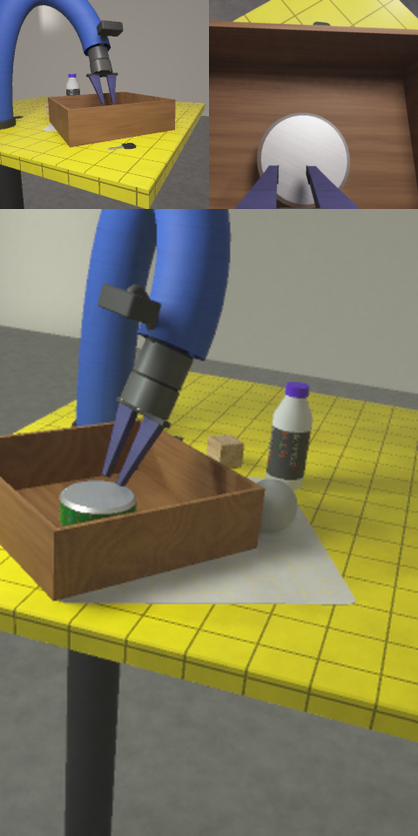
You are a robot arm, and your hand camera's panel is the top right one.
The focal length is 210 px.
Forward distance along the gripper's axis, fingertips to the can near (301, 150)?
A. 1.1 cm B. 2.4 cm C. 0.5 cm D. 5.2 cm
B
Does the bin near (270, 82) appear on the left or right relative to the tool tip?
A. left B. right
A
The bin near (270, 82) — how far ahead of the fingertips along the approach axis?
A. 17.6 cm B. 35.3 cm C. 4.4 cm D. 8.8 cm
D
